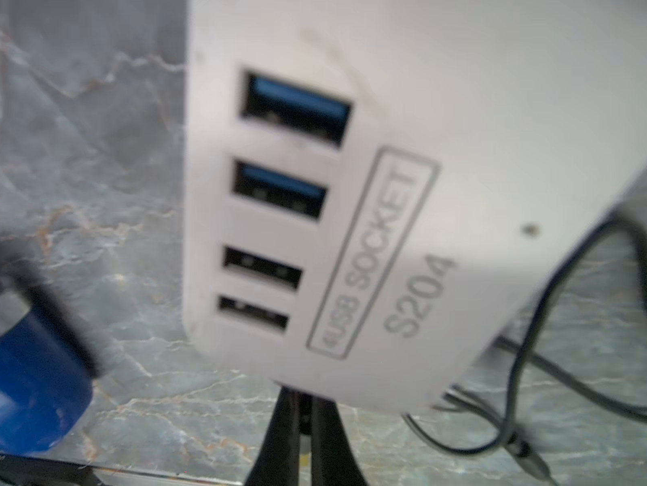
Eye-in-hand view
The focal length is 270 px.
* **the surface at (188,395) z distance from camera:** 4.7 inches.
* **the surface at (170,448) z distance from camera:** 5.9 inches.
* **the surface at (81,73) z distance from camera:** 2.3 inches.
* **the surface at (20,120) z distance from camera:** 2.5 inches.
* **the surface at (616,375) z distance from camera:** 3.5 inches.
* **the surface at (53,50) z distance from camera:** 2.2 inches.
